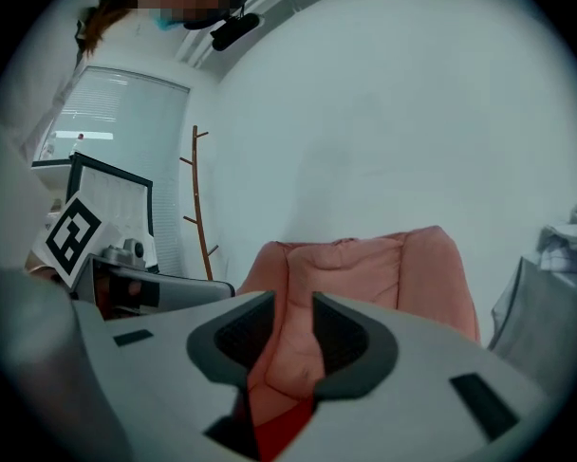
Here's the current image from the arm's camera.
Q: What depth does the camera see the brown coat rack at x=197, y=204 at?
A: 78.5 cm.
Q: Need to know if the spot at x=425, y=228 is further from the camera than the spot at x=193, y=138.
A: No.
Q: The spot at x=365, y=271 and the spot at x=375, y=230: how much farther off is the second one?
A: 6.3 cm.
Q: So how far is the spot at x=193, y=138 from the brown coat rack at x=197, y=204?
A: 45.5 cm.
Q: How far is the spot at x=259, y=253 from me, looking through this camera?
A: 56.0 cm.
Q: closest to cam between the spot at x=294, y=114 and the spot at x=226, y=110?
A: The spot at x=294, y=114.
